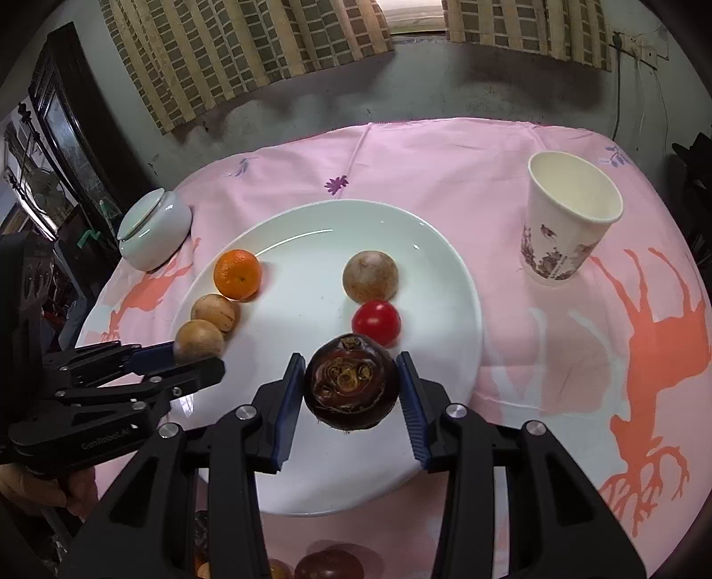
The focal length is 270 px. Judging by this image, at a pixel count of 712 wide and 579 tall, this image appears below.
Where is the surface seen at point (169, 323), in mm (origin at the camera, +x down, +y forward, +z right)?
(37, 266, -213)

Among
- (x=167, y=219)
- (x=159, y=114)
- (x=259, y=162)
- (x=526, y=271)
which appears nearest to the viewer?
(x=526, y=271)

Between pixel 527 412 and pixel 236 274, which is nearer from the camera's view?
pixel 527 412

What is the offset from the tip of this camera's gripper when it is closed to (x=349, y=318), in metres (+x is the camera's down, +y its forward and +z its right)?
(-0.016, 0.078, -0.004)

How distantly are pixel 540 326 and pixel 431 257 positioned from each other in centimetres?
9.7

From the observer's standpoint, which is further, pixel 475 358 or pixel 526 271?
pixel 526 271

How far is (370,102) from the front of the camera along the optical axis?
0.711 meters

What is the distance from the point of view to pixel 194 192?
437 mm

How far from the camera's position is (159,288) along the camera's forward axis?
31.0 centimetres

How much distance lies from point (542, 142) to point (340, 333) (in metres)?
0.342

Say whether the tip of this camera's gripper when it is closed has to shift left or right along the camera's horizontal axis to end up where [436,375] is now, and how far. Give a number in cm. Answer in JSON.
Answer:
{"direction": "right", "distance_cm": 5.1}

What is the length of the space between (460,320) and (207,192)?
0.448 m

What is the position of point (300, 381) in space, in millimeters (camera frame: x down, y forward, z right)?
(37, 105, -21)

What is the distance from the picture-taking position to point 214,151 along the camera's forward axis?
93.3 centimetres

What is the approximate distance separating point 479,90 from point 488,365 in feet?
2.711

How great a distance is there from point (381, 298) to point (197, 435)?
14.9 centimetres

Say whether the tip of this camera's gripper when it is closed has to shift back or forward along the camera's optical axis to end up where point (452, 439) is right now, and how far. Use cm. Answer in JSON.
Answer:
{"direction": "back", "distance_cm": 6.3}

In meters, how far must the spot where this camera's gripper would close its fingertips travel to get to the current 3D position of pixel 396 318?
0.054

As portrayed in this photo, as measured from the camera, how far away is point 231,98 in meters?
0.706

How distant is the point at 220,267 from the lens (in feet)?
0.730

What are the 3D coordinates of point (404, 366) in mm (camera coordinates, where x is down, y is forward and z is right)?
(31, 107, 21)

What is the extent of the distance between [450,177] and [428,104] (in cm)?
63.0

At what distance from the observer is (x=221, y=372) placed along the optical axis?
0.151m

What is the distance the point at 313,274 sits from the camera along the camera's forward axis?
241 millimetres

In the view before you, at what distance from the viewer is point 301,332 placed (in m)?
0.212

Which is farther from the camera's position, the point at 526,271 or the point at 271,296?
the point at 271,296

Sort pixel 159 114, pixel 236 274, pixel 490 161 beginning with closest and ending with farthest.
pixel 236 274 < pixel 490 161 < pixel 159 114
